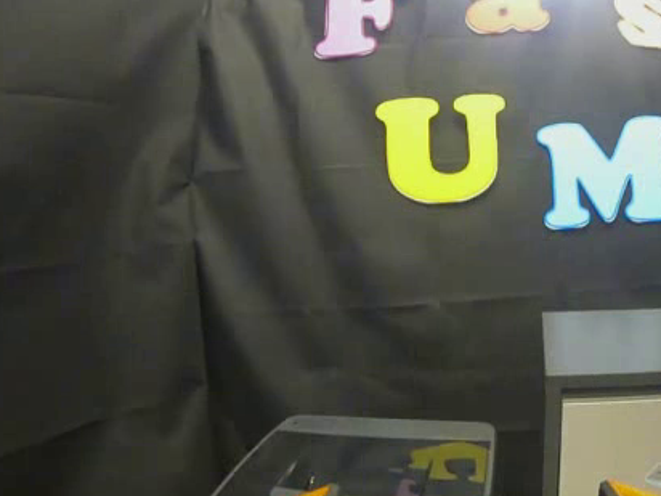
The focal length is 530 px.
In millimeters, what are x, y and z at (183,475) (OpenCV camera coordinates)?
(-379, 588, 1099)

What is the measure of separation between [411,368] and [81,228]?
859mm

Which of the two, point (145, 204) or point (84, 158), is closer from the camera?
point (84, 158)

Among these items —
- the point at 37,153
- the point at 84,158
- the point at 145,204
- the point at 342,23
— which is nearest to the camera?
the point at 37,153

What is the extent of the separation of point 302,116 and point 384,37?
33.1 centimetres

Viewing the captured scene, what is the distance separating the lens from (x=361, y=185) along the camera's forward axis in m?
1.31

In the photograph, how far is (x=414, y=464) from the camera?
0.70 meters

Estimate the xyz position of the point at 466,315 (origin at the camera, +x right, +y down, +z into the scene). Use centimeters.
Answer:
(32.7, 18.9, 124.1)

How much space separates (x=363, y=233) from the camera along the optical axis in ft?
4.27

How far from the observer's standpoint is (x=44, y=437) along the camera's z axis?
898 mm

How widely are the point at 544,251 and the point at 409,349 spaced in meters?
0.43

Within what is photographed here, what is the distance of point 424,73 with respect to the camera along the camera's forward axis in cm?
130.0

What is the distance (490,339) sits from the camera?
1219 mm

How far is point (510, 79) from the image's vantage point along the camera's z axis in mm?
1247

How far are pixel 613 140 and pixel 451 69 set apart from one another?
47.2 centimetres

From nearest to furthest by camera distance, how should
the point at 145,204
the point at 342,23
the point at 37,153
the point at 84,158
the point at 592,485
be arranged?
the point at 592,485 < the point at 37,153 < the point at 84,158 < the point at 145,204 < the point at 342,23

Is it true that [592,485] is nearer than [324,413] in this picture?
Yes

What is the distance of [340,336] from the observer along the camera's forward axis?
1.28 metres

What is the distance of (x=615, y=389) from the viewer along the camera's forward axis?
42.7 centimetres

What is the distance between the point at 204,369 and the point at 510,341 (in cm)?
75.6

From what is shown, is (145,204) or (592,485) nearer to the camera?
(592,485)

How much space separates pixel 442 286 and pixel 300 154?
1.688ft

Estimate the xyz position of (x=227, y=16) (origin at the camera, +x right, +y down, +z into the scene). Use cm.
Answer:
(-32.9, -72.3, 132.2)
